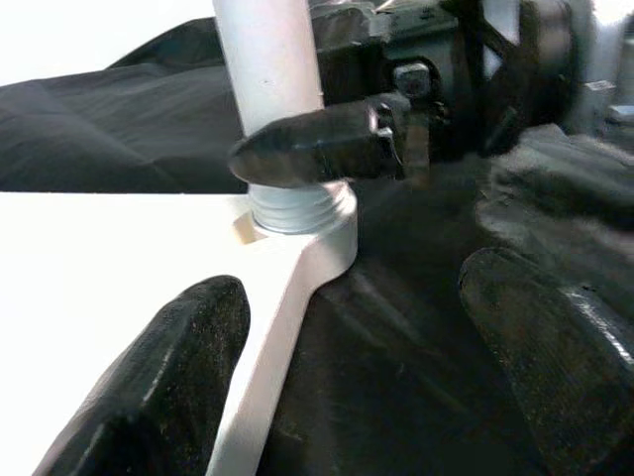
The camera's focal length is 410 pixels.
**Question:** Guess how far the point at (x=288, y=320) is from the lens.
**Answer:** Around 18.5 cm.

**Question:** What distance separates the point at (x=216, y=210) from the camera?
**Answer:** Around 22.5 cm.

**Question:** Can you see whether the point at (x=430, y=358) or the point at (x=434, y=238) is farther from the camera?
**Answer:** The point at (x=434, y=238).

**Question:** What's the distance to the point at (x=287, y=171) from the camera position?
**Answer:** Around 14.8 cm.

